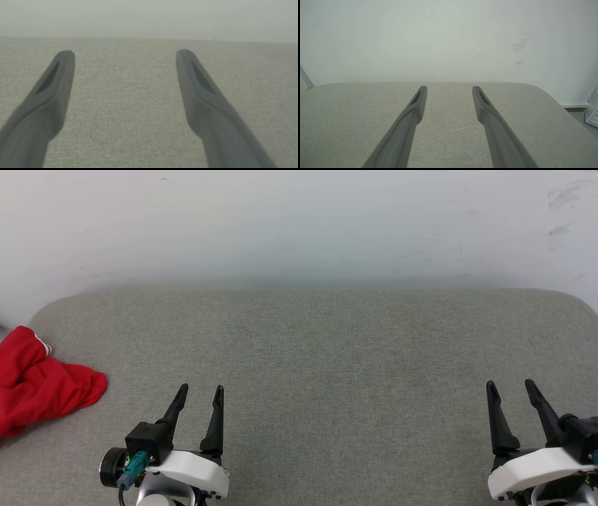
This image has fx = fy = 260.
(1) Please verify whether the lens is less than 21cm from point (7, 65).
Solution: No
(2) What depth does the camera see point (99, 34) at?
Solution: Roughly 64.5cm
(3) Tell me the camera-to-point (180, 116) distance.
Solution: Roughly 30.6cm
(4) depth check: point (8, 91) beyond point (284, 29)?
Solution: No
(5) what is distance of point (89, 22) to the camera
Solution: Roughly 62.3cm
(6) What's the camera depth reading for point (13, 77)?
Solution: Roughly 32.7cm
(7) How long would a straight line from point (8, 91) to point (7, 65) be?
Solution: Roughly 6.5cm
